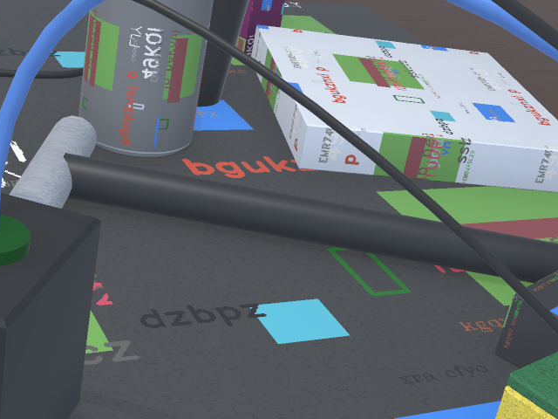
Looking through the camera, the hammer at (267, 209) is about 590 mm away.
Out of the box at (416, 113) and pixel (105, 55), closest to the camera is pixel (105, 55).
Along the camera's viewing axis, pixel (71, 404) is 427 mm out.
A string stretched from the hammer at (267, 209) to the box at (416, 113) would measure 195 mm.
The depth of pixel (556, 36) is 239 mm.
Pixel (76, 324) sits 405 mm from the camera.
